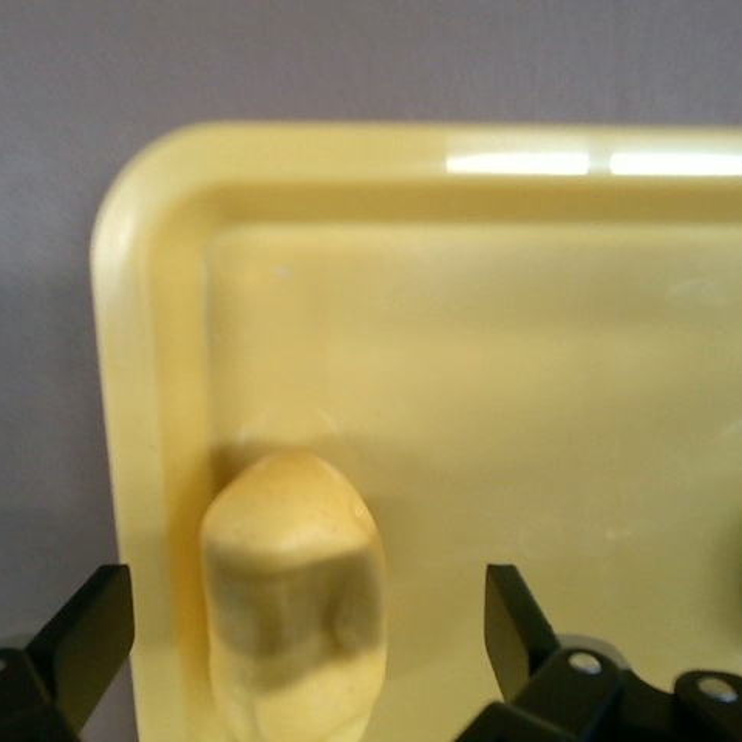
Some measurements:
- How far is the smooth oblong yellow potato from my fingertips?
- About 0.007 m
